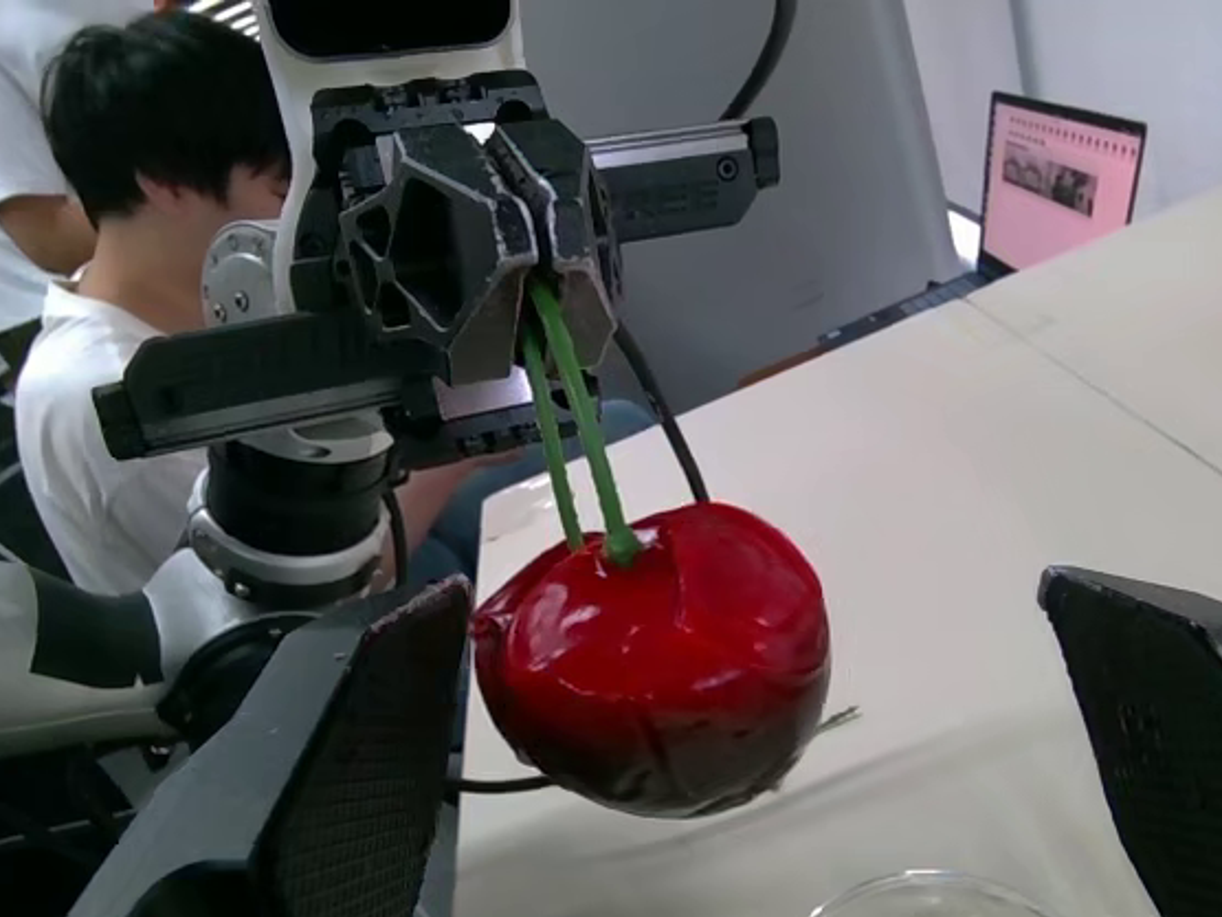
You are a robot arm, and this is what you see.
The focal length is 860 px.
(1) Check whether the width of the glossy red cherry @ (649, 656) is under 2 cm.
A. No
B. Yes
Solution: A.
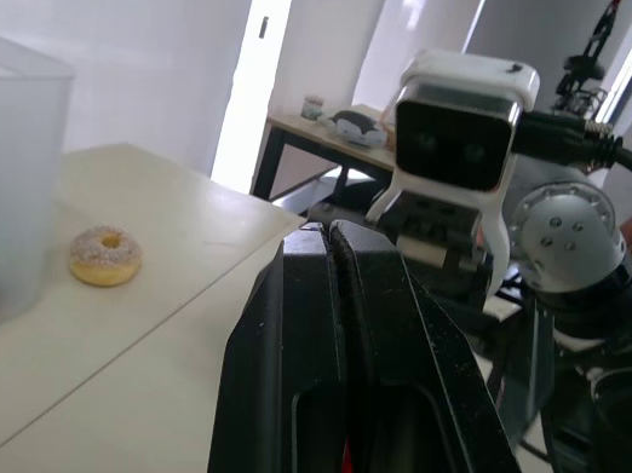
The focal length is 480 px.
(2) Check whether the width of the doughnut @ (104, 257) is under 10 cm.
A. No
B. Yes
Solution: B.
